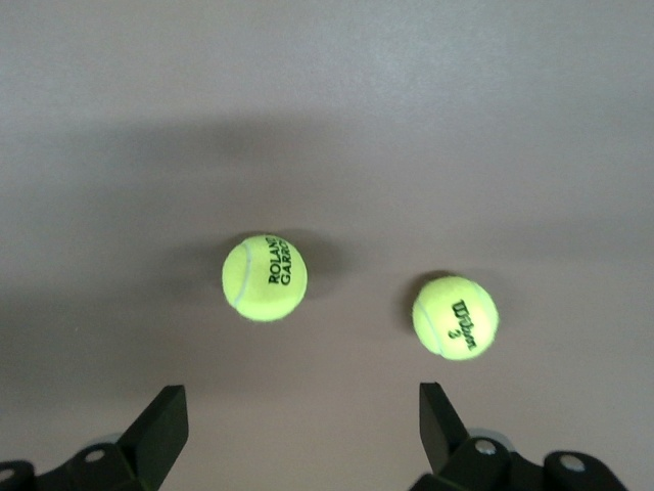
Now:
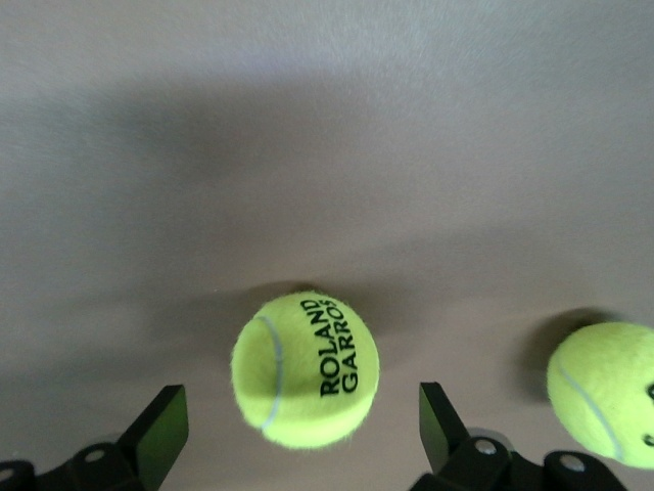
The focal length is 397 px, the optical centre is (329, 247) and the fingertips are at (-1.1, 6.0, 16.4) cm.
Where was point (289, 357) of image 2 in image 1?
[254, 261]
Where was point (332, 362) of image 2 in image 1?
[277, 266]
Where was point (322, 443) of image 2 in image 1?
[268, 315]
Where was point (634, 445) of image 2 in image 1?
[444, 338]
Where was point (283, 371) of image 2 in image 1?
[250, 268]
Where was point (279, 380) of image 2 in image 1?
[247, 273]
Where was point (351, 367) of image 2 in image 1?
[287, 271]
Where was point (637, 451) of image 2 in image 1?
[446, 342]
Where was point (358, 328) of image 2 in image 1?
[295, 255]
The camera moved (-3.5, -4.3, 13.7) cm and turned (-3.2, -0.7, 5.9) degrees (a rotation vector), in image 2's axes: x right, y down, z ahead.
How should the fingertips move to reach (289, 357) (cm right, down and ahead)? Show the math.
In image 1: (254, 261)
Lens distortion: small
With the camera's turn undone = (254, 261) rotated by (3.2, 0.7, -5.9) degrees = (260, 246)
Parallax in y = 246 - 357 = -111 px
Pixels from centre = 246 - 247 = -1 px
Depth = (focal length * move down - pixels from centre * move ahead) / parallax = (397 * (-4.3) - (-1) * 13.7) / (-111) = (-1707.1 - (-13.7)) / (-111) = -1693.4 / (-111) = 15.3 cm
Right of the camera = (x - centre x) * depth / focal length = (289 - 329) * 15.3 / 397 = -1.5 cm
Down from the camera = (y - centre y) * depth / focal length = (357 - 247) * 15.3 / 397 = 4.2 cm
From the fingertips = (right, down, depth) - fingertips = (-1.5, 4.2, 15.3) - (-1.1, 6.0, 16.4) = (-0.4, -1.8, -1.1) cm
Would the fingertips close on that exact spot? no
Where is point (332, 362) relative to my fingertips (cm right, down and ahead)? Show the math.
In image 1: (277, 266)
Lens distortion: small
With the camera's turn undone = (277, 266) rotated by (3.2, 0.7, -5.9) degrees = (283, 249)
Parallax in y = 249 - 362 = -113 px
Pixels from centre = 249 - 247 = 2 px
Depth = (focal length * move down - pixels from centre * move ahead) / parallax = (397 * (-4.3) - 2 * 13.7) / (-113) = (-1707.1 - 27.4) / (-113) = -1734.5 / (-113) = 15.3 cm
Right of the camera = (x - centre x) * depth / focal length = (332 - 329) * 15.3 / 397 = 0.1 cm
Down from the camera = (y - centre y) * depth / focal length = (362 - 247) * 15.3 / 397 = 4.4 cm
From the fingertips = (right, down, depth) - fingertips = (0.1, 4.4, 15.3) - (-1.1, 6.0, 16.4) = (1.2, -1.6, -1.1) cm
Would the fingertips close on that exact spot? maybe
